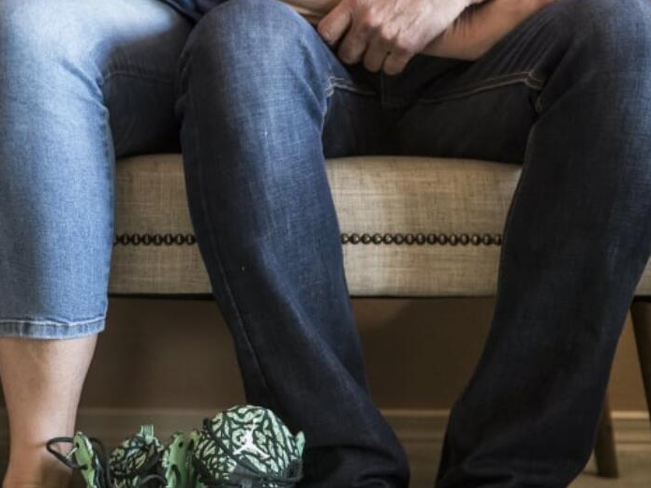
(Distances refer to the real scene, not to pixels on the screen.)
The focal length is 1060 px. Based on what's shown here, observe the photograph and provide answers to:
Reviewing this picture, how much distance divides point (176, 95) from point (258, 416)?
0.31 meters

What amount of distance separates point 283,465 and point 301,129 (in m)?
0.28

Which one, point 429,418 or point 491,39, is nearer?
point 491,39

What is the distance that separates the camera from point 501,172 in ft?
3.31

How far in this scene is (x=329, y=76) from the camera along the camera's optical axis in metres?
0.98

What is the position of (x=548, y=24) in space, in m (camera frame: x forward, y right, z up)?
(0.95, 0.19, 0.19)

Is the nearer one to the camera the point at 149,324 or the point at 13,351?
the point at 13,351

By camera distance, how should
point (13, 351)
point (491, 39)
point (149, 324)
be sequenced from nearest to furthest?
1. point (13, 351)
2. point (491, 39)
3. point (149, 324)

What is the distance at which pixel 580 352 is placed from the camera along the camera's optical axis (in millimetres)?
883

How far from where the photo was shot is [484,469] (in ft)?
2.96

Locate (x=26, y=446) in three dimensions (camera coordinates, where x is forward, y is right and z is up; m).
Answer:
(0.87, -0.25, -0.17)

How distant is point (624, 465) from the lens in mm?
1418

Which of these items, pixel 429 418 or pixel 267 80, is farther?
pixel 429 418

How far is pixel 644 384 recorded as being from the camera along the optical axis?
108 cm

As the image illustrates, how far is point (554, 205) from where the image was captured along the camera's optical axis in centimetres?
88

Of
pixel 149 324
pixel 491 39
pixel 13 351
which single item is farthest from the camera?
pixel 149 324

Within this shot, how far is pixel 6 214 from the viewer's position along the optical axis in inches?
32.7

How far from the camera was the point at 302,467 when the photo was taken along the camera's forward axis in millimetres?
880

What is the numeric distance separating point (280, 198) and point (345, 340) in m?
0.14

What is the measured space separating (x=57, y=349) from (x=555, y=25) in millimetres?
503

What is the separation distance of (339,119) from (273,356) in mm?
258

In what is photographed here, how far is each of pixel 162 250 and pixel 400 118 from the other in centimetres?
28

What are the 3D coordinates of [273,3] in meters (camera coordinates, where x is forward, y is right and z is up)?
(0.94, -0.05, 0.21)
